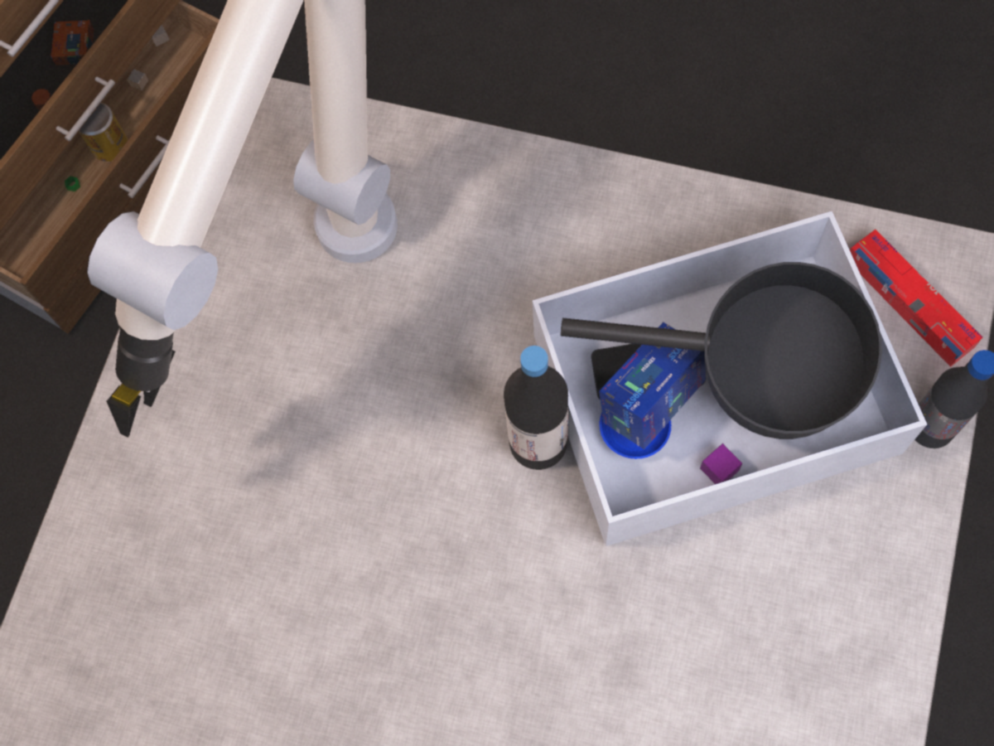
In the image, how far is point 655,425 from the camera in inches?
64.05

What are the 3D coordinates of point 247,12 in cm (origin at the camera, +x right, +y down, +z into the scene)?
(-24.0, -34.7, 127.7)

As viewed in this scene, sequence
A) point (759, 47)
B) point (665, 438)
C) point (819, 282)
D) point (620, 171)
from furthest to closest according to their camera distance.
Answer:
point (759, 47) > point (620, 171) > point (665, 438) > point (819, 282)

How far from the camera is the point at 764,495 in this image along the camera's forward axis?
66.11 inches

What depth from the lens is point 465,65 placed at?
2.848 m

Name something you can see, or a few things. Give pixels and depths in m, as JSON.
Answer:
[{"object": "bottle", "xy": [955, 399], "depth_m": 1.558}, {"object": "block", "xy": [721, 465], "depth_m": 1.664}]

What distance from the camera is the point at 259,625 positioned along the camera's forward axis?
1.658 meters

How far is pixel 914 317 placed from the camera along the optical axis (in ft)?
5.696

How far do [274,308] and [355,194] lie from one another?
23.3 centimetres

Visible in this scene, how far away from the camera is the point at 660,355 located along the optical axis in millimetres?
1622

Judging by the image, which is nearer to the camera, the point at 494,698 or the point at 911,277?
the point at 494,698

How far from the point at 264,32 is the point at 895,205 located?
5.713ft

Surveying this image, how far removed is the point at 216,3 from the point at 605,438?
170.3 cm

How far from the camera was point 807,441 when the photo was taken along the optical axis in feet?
5.601

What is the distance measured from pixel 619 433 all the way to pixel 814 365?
0.263m

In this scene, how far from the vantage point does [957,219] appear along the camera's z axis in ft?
8.758

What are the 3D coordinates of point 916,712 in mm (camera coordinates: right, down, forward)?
(502, 406, 1587)

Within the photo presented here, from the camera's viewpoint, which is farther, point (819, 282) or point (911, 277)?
point (911, 277)
